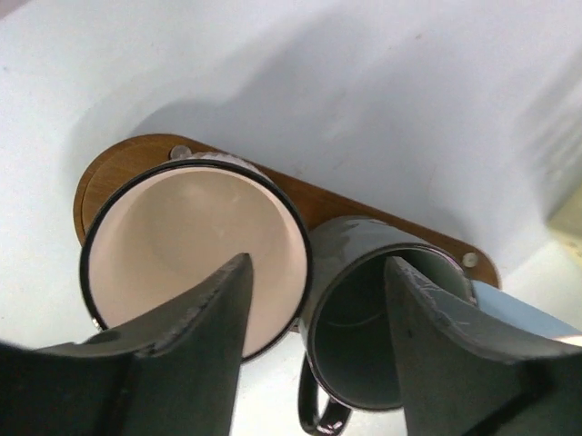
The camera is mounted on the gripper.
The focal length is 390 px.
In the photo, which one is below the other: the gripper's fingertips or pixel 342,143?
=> The gripper's fingertips.
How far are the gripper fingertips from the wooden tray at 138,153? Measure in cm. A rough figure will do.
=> 14 cm.
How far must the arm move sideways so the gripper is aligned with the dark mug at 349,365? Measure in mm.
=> Right: 18 mm.
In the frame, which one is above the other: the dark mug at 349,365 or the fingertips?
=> The fingertips.
